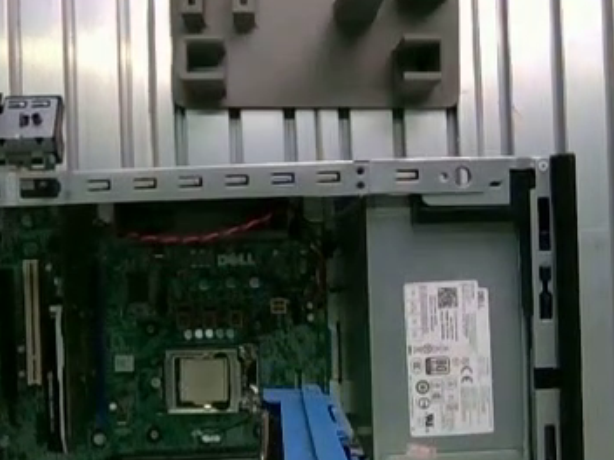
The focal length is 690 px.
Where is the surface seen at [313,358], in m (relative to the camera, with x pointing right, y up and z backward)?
(0.004, -0.090, -0.481)

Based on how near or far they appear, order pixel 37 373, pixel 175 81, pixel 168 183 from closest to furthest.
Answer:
pixel 168 183 → pixel 37 373 → pixel 175 81

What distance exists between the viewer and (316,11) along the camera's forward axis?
504 millimetres

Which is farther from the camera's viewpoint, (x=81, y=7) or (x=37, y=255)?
(x=81, y=7)

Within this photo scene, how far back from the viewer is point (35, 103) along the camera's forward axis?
1.215 feet

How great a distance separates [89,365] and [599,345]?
0.366m

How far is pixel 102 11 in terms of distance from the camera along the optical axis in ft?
1.653

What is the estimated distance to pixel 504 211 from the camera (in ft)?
1.120

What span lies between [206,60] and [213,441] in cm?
26.5

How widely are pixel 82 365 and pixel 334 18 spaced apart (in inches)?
11.70

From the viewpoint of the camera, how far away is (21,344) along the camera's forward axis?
46.1cm

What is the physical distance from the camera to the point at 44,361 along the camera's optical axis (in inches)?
17.91

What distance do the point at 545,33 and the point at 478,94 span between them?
2.69 inches

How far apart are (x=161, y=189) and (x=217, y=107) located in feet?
0.611

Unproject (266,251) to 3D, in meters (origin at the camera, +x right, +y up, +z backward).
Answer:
(-0.029, -0.016, -0.483)

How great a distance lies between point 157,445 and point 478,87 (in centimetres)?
34.7

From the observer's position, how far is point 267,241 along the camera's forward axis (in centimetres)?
48.3

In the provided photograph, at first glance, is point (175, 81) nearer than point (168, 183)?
No

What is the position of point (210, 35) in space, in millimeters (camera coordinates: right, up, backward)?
(-64, 128, -461)

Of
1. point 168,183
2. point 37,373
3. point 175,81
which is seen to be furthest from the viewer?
point 175,81

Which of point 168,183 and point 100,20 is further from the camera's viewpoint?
point 100,20

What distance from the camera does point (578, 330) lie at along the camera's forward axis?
33.9 cm

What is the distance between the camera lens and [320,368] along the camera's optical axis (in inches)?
18.95
